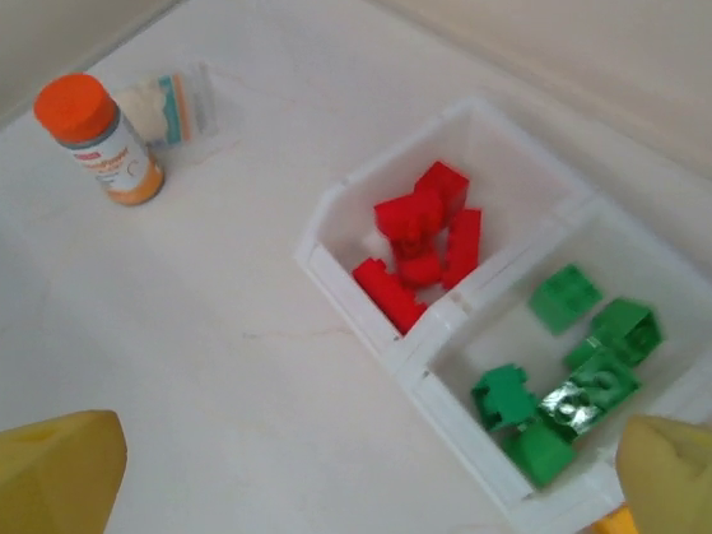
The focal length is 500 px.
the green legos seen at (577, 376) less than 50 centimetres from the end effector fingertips Yes
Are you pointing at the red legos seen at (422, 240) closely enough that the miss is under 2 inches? No
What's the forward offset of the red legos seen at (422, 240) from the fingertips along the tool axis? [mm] 280 millimetres
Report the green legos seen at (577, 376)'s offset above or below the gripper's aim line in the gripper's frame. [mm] 145 millimetres down
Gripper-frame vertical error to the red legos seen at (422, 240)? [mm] 87 millimetres down
